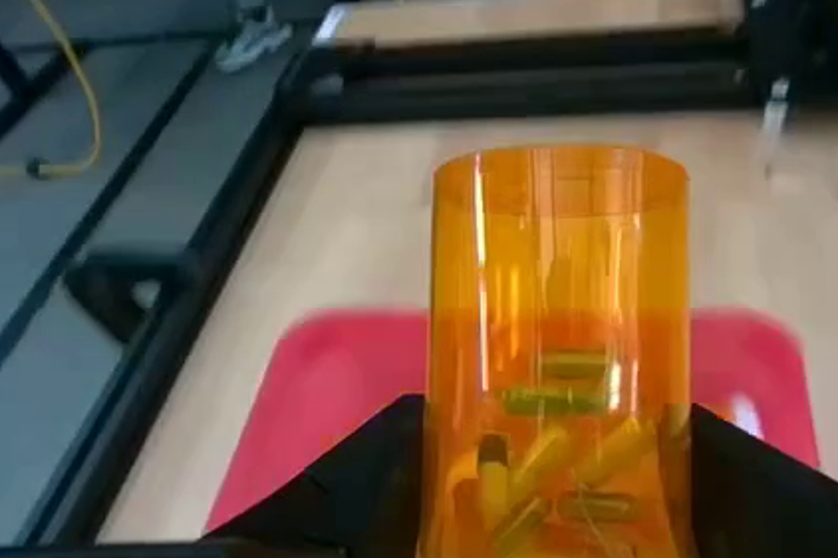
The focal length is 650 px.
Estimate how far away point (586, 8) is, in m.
0.48
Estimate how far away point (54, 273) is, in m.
1.64
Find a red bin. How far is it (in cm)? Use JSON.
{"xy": [306, 425], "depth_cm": 24.6}
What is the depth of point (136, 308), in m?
0.35
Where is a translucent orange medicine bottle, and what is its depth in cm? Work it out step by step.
Pixel: (558, 388)
Endpoints: (425, 409), (688, 409)
Size in the image = 688 - 425 = 263 px
Real size ≈ 3.6 cm
Depth = focal length · real size / size in the image = 650 · 3.6 / 263 = 8.9 cm
